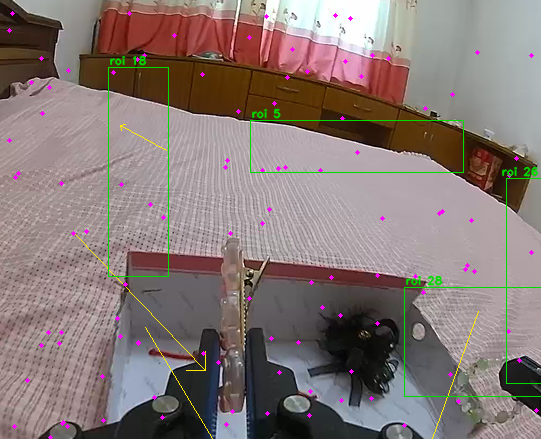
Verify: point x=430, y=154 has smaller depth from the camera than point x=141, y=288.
No
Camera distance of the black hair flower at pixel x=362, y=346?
10.3 inches, roughly.
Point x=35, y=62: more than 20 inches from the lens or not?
Yes
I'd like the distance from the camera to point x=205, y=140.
33.0 inches, roughly.
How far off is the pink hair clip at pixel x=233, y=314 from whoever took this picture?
The camera is 4.3 inches from the pink hair clip at pixel x=233, y=314.
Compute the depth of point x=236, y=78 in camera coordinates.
Depth: 78.7 inches.
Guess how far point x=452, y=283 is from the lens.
That's 17.4 inches.
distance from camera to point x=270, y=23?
Somewhere near 84.2 inches.
